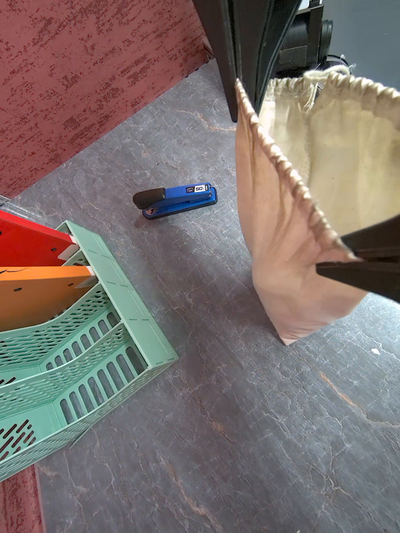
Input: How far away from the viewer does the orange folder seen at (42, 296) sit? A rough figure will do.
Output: 13 in.
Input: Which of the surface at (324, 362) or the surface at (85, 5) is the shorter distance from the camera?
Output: The surface at (324, 362).
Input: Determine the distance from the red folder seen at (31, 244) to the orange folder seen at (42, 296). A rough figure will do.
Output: 4 in.
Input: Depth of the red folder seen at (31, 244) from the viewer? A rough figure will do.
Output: 14 in.
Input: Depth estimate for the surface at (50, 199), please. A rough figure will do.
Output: 24 in.
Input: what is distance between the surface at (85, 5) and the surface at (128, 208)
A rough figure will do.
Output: 16 in.
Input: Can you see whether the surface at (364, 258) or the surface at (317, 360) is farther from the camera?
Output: The surface at (317, 360).
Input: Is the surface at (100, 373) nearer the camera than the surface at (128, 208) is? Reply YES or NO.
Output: YES.
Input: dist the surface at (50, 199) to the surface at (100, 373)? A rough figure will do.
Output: 19 in.
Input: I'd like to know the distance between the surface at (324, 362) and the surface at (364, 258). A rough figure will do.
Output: 13 in.
